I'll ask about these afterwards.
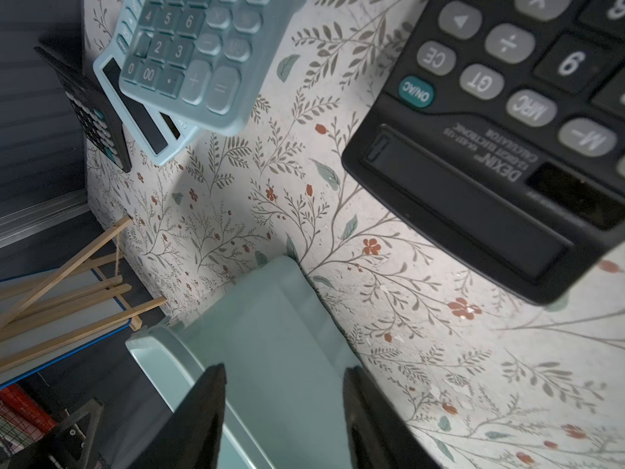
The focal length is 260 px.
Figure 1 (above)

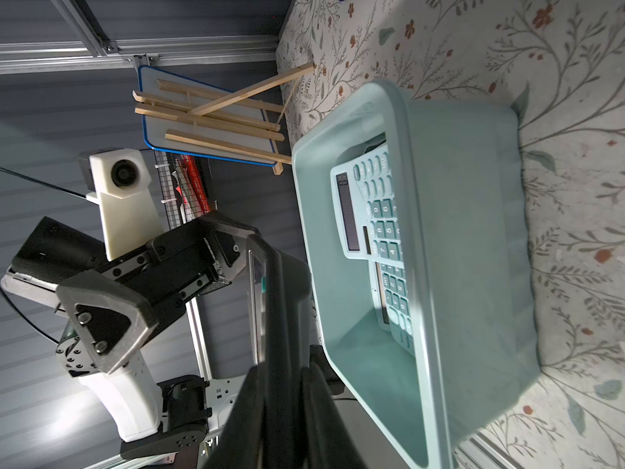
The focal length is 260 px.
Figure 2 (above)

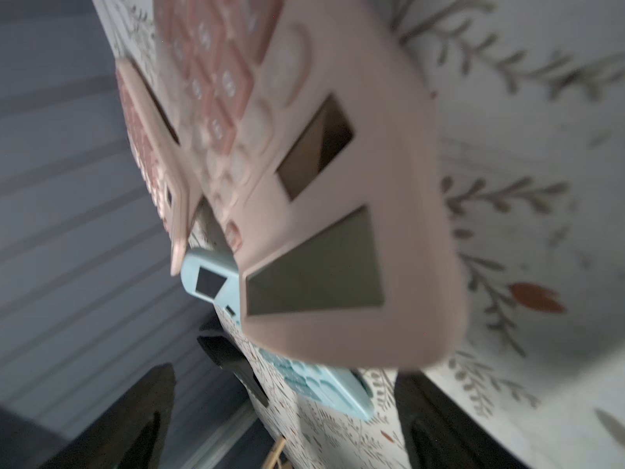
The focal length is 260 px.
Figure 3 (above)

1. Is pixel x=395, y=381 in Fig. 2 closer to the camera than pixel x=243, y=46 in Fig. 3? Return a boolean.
false
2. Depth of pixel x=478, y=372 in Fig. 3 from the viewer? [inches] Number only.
3.9
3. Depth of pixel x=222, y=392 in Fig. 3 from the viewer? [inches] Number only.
26.8
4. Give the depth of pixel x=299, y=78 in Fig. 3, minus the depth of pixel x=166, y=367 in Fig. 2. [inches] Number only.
-26.4
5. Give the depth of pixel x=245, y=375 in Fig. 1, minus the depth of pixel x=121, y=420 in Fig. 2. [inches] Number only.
-6.7
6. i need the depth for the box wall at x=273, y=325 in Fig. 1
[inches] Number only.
9.1
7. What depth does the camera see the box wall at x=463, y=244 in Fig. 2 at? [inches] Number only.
8.5
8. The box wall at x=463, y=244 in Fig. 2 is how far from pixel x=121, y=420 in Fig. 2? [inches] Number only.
19.2
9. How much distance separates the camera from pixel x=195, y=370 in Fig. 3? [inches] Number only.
21.6
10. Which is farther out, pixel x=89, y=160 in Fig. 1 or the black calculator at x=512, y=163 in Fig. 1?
pixel x=89, y=160 in Fig. 1
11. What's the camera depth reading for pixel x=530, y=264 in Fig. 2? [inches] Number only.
10.2
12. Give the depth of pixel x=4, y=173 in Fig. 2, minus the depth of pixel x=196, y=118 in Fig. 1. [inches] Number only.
16.5
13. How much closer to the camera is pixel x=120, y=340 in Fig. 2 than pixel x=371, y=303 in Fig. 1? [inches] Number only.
3.9
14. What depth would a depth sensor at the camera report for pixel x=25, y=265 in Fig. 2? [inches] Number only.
7.8
